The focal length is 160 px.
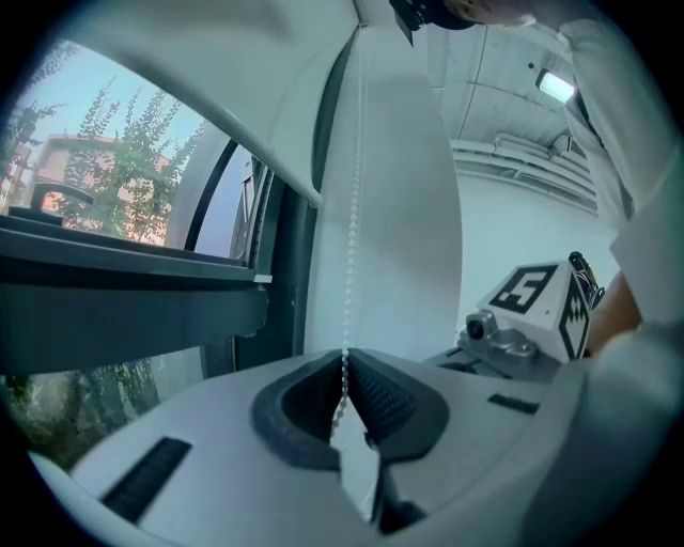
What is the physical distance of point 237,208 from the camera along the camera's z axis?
0.878ft

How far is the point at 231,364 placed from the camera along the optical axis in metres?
0.256

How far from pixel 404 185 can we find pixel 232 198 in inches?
12.89

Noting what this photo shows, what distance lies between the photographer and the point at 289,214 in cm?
24.1

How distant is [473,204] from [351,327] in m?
2.161

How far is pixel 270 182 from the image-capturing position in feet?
0.663

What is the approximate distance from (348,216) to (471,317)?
214mm

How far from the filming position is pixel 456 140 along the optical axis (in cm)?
119.1

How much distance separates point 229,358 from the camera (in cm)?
25.7

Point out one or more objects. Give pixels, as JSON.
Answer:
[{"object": "window", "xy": [118, 182]}]

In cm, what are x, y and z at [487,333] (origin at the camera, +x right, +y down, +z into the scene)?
(12.0, 5.1, 10.1)

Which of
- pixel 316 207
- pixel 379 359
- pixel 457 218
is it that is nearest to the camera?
pixel 379 359

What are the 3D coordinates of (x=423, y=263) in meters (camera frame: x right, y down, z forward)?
(0.113, -0.013, 0.211)

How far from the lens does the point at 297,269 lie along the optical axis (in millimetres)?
231

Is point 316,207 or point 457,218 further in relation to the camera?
point 316,207

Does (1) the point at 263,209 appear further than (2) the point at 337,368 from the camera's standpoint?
Yes

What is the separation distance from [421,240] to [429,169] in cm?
12.5

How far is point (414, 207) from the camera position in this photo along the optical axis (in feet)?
0.724
